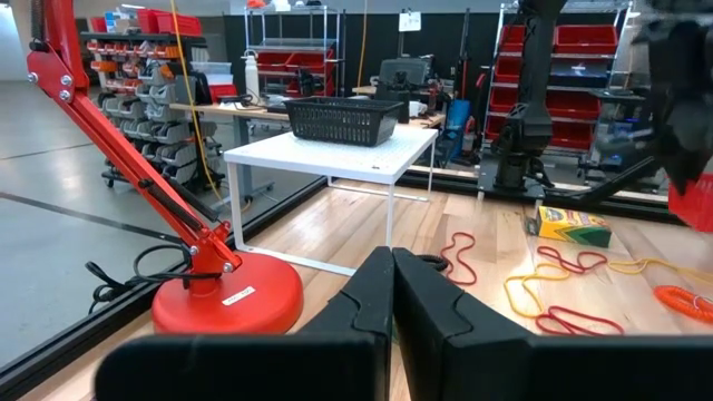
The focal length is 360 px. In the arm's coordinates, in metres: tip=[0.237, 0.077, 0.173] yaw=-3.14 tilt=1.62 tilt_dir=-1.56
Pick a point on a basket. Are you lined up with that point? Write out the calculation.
Basket: at (354, 121)
Spot straight below the gripper: below the picture
Gap right in the picture ≈ -0.019 m
Gap up in the picture ≈ 0.401 m
Picture right, in the arm's axes = (cos(yaw), sin(yaw)) = (cos(-3.14), sin(-3.14)) = (-1.000, -0.002)
Picture up, in the arm's axes = (-sin(yaw), cos(yaw)) = (0.002, -1.000)
Move = gap right × picture right + gap up × picture up = -0.019 × (-1.000, -0.002) + 0.401 × (0.002, -1.000) = (0.020, -0.401) m
New position = tip + move = (0.237, 0.077) + (0.020, -0.401) = (0.257, -0.324) m
Distance to move = √(0.020² + (-0.401)²) = 0.401 m
Lined up (within 0.02 m)? 0.401 ≥ 0.02, so no
